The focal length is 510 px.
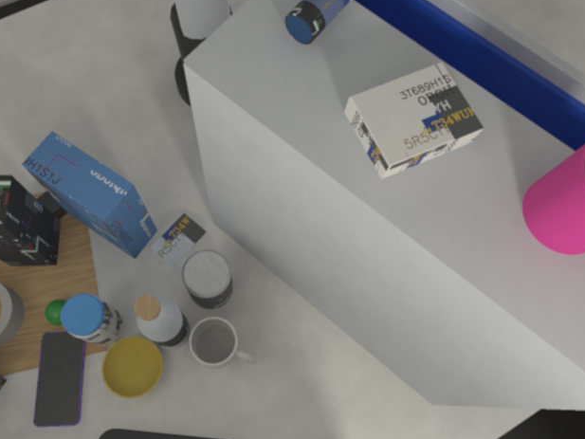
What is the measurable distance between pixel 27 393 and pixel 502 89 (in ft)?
2.592

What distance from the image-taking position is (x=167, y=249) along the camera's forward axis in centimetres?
86.9

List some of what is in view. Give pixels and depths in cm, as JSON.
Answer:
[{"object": "bottle", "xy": [162, 321], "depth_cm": 65.6}, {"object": "jar", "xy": [92, 320], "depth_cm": 69.4}, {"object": "box", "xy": [411, 119], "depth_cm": 43.9}]

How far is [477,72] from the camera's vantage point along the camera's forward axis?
0.571 metres

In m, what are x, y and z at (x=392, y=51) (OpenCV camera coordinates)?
(0.094, -0.159, 0.494)

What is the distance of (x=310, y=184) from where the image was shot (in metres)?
0.486

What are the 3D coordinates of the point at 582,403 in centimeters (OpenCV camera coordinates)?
(25.1, 16.0, 45.3)

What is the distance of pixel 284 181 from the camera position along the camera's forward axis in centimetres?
52.3

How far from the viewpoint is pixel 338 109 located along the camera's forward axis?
1.535ft

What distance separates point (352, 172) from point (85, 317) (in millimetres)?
456

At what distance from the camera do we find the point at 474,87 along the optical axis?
0.488 metres

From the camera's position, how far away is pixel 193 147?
0.939 m

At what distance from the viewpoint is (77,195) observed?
0.675 m
